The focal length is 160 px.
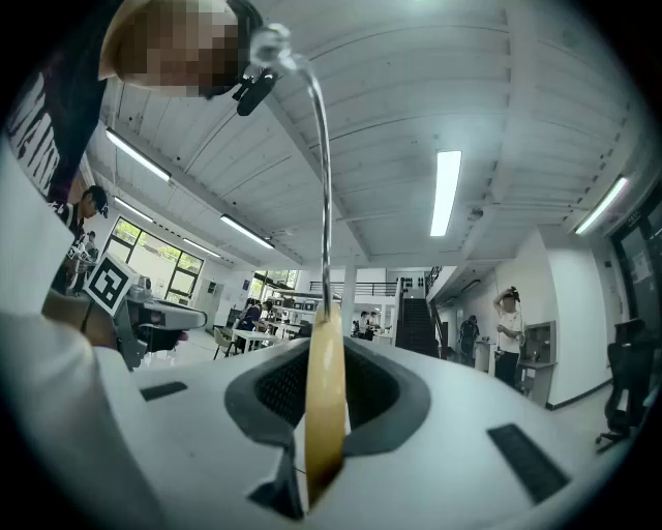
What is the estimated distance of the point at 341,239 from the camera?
3.03 m

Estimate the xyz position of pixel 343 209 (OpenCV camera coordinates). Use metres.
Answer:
(0.195, -0.745, 2.139)

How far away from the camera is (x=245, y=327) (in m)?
3.13

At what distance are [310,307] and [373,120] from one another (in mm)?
3201

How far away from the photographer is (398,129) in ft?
3.50

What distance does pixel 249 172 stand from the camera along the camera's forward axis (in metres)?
1.72

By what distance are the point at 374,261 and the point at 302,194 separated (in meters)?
2.17

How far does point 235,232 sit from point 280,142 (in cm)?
267.0

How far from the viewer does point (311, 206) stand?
224.3 cm

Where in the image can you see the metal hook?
[322,156]

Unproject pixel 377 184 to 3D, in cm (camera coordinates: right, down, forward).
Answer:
(55.7, -92.0, 170.0)

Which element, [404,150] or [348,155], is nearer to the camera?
[404,150]

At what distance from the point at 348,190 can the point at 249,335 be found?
9.767ft

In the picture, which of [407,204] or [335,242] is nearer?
[407,204]

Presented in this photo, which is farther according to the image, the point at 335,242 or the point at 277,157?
the point at 335,242

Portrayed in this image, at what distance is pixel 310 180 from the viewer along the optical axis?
178.7 centimetres

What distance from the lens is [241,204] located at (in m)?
2.37

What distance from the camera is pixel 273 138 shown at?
128.9cm
